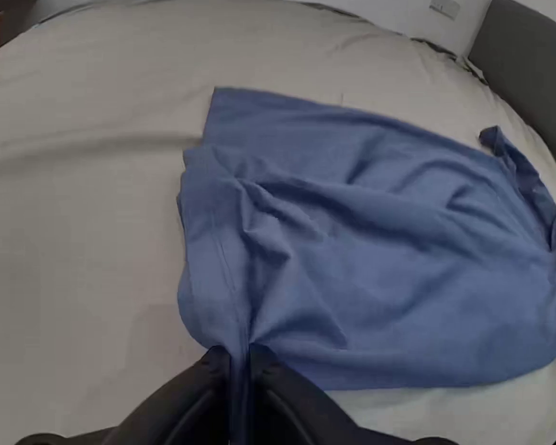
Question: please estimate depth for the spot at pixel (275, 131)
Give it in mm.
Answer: 273

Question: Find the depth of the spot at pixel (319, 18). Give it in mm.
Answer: 765

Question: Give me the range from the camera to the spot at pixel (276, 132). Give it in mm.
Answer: 272

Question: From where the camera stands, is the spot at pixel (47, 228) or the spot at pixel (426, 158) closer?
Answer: spot at pixel (47, 228)

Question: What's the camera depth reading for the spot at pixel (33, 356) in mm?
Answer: 105

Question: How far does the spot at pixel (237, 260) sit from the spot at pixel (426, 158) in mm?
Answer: 264

